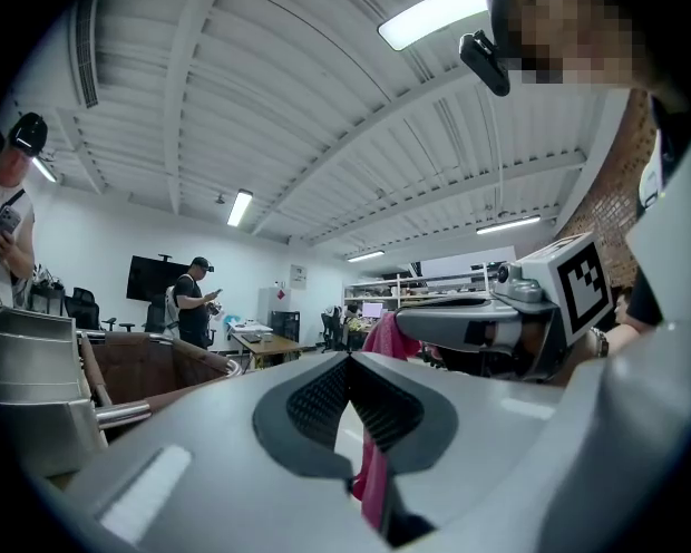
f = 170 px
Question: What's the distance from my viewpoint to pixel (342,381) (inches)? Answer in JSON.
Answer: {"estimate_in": 3.9}

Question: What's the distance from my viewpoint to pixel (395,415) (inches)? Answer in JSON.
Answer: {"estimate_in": 2.6}

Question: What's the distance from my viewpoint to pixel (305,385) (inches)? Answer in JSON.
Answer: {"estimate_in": 2.7}

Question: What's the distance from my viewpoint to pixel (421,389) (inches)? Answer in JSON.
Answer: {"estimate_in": 2.4}

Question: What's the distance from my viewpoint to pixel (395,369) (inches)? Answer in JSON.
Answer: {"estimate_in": 3.1}

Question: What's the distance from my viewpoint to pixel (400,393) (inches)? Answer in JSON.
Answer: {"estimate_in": 2.5}

